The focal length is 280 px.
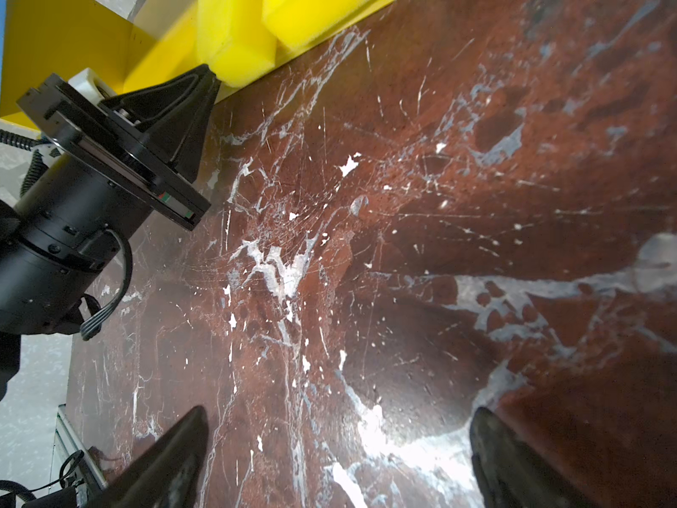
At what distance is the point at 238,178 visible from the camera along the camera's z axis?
9.23 inches

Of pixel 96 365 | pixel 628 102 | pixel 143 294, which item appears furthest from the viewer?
pixel 96 365

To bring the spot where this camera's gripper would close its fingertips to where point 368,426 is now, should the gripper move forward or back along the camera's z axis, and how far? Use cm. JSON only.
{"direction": "forward", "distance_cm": 4.5}

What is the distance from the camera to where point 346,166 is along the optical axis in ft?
0.539

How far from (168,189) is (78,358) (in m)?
0.551

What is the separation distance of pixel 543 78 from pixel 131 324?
452 mm

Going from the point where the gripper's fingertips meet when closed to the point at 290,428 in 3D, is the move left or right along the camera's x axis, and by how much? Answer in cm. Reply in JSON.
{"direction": "left", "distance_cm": 2.7}

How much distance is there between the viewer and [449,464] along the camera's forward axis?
0.378ft

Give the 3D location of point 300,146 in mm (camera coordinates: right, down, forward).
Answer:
(-26, -67, 191)

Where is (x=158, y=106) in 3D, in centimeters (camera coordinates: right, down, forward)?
(-13.1, -10.1, 20.7)

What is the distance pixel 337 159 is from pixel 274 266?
0.079 metres

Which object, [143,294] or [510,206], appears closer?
[510,206]

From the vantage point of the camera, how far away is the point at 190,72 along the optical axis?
208 millimetres

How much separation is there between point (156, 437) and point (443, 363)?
0.314 meters

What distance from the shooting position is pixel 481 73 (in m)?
0.122

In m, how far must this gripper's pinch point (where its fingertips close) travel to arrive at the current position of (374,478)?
0.066

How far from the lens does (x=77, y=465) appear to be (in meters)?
0.425

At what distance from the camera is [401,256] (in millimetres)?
137

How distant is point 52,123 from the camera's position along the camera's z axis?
5.76 inches

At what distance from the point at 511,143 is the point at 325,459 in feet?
0.551

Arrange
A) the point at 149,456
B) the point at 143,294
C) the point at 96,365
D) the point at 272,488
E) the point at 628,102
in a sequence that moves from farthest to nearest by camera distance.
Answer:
the point at 96,365
the point at 143,294
the point at 272,488
the point at 628,102
the point at 149,456

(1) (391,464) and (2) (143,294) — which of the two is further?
(2) (143,294)

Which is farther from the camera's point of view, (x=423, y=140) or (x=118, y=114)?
(x=118, y=114)

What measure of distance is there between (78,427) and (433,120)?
0.705 metres

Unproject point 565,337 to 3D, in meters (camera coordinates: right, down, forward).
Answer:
(0.076, 0.026, 0.097)

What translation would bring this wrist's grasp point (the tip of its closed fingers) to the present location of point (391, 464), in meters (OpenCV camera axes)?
(0.026, 0.039, 0.036)

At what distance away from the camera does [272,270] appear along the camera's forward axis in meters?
0.197
